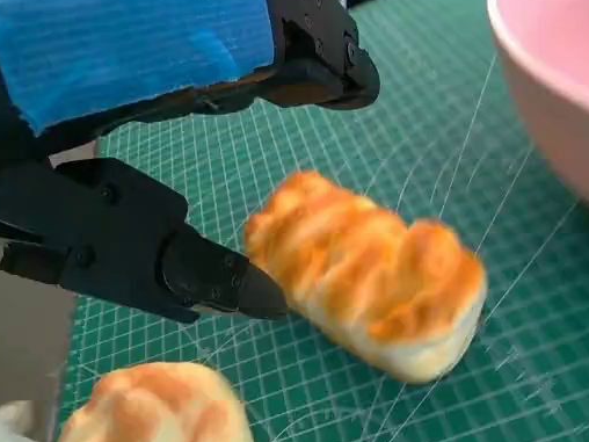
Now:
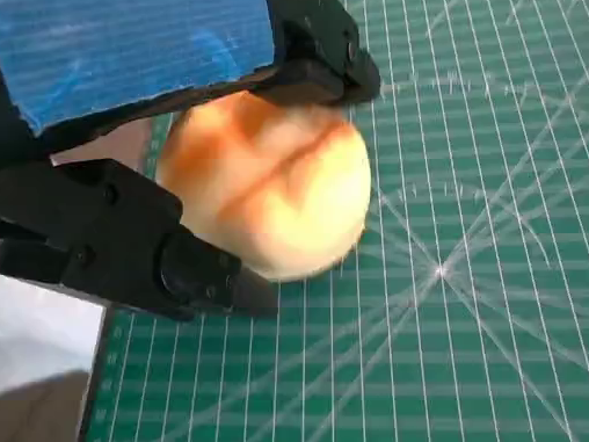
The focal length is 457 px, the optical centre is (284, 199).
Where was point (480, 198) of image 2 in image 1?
[357, 418]
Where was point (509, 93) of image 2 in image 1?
hidden
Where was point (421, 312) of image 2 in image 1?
out of view
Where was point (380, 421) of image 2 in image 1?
out of view
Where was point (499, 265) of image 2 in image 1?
out of view
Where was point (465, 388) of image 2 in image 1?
out of view
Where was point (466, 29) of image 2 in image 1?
hidden
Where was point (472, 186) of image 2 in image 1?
[348, 408]
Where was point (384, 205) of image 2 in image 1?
out of view
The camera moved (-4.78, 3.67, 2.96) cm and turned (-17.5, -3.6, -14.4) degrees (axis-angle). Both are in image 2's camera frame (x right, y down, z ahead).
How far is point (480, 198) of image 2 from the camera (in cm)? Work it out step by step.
Same point in image 1: (357, 418)
Lens distortion: small
Corrected for the turn = (357, 418) rotated by (17.5, 3.6, 14.4) degrees = (343, 280)
Disparity in x = 343 - 480 = -137 px
Pixels from centre = 343 - 284 = 59 px
Depth = (focal length * move right - pixels from centre * move ahead) / disparity = (457 * (-4.78) - 59 * 2.96) / (-137) = (-2184.46 - 174.64) / (-137) = -2359.1 / (-137) = 17.2 cm
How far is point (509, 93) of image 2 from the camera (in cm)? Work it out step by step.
Same point in image 1: hidden, so can't triangulate
Depth ≈ 18.9 cm
